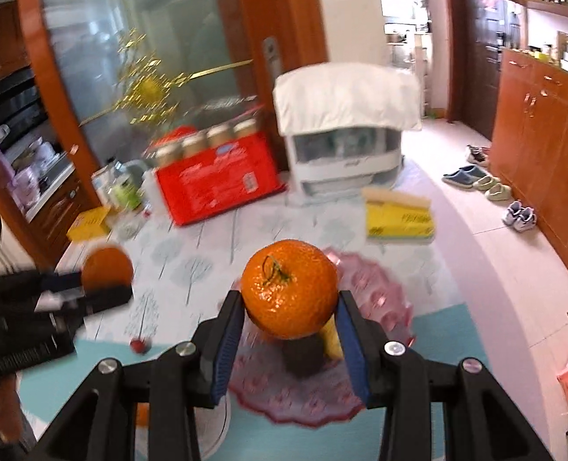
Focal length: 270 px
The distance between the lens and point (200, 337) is 87 mm.
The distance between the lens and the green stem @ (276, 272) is 105 mm.
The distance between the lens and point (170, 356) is 73 mm.
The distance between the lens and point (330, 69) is 456 mm.
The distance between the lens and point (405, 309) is 322 mm.
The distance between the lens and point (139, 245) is 631 mm.
